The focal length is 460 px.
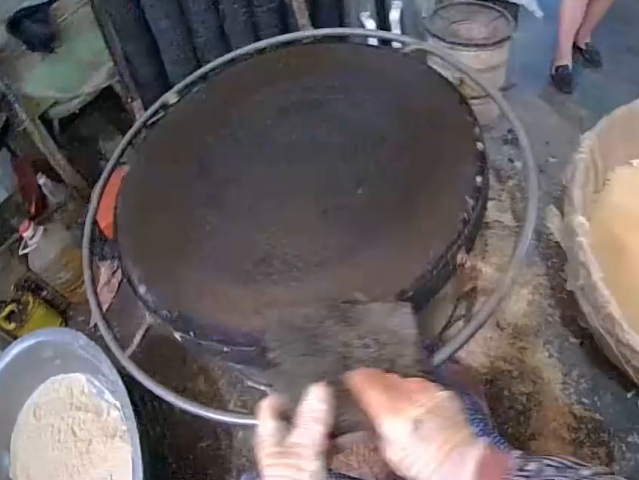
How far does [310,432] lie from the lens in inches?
14.25

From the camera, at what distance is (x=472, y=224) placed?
62.1cm

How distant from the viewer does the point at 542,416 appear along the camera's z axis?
90.7 cm

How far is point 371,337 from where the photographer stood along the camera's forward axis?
0.537 m

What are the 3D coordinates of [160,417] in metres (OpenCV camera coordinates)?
(-0.434, 0.439, 1.085)

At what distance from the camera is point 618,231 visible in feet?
2.908

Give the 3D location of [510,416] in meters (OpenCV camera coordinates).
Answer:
(0.417, 0.405, 0.929)

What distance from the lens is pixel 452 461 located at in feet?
1.221

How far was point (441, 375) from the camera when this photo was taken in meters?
1.024

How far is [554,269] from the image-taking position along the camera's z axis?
3.572 ft

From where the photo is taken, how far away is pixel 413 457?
1.249 ft

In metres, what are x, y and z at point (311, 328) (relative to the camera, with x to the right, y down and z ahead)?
(-0.011, 0.101, 0.533)
